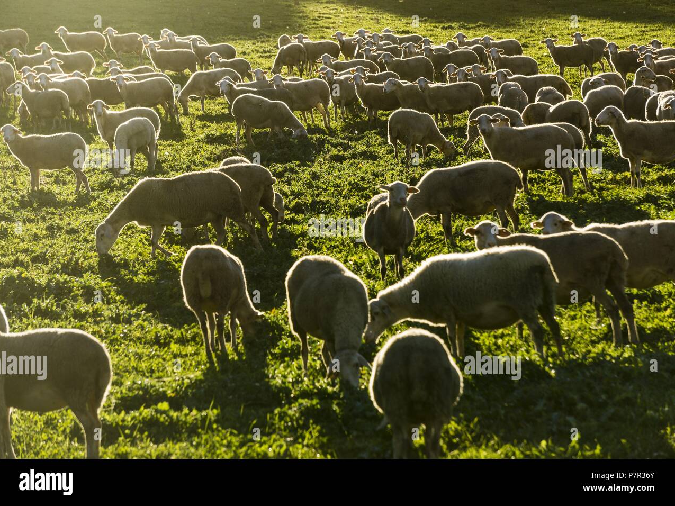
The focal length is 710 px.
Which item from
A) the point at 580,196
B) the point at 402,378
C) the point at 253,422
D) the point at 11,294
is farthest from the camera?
the point at 580,196

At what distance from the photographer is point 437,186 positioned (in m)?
14.2

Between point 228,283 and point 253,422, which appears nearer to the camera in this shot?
point 253,422

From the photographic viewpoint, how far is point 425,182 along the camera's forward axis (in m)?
14.4

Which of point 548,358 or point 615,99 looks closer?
point 548,358

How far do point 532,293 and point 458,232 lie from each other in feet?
19.2

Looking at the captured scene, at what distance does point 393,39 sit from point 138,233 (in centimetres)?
2633

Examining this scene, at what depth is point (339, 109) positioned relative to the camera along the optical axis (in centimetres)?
2758

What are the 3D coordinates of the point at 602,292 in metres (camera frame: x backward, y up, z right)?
(-9.46, -0.53, 3.53)

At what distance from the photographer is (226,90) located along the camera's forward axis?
82.2 ft

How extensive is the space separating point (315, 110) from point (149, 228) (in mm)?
14288

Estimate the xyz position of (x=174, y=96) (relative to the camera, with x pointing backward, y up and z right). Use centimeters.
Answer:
(-2635, 581, -605)

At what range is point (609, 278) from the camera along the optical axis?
955 centimetres

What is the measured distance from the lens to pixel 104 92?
27506 mm

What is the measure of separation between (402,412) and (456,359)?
2472 mm

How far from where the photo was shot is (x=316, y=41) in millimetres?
38093

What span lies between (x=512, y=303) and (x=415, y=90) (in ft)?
54.0

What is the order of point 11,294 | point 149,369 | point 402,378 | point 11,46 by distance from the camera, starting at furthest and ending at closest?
point 11,46 → point 11,294 → point 149,369 → point 402,378

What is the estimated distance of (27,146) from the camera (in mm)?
19069

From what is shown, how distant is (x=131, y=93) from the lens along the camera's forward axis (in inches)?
1030

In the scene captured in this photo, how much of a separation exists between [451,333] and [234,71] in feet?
75.9

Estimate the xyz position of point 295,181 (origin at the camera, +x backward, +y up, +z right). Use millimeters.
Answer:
(-18499, 1869, -1103)

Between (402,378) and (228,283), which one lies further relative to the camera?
(228,283)
